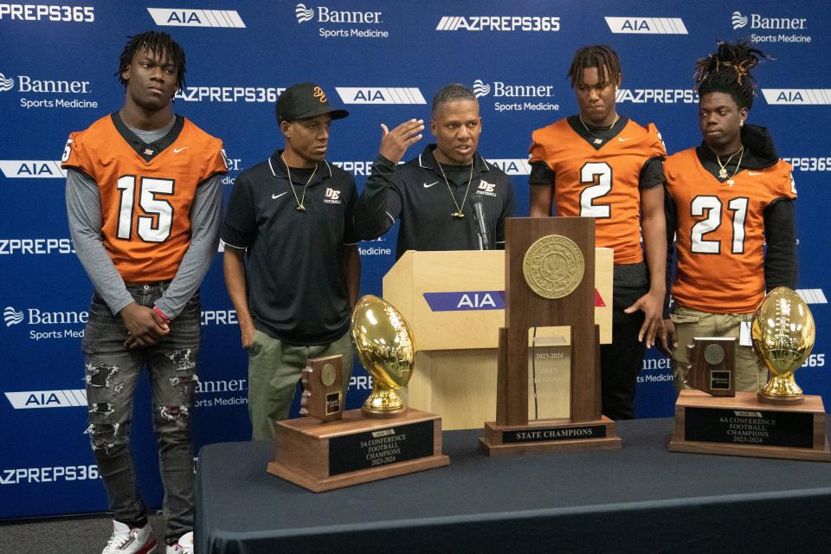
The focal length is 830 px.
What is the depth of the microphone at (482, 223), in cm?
181.4
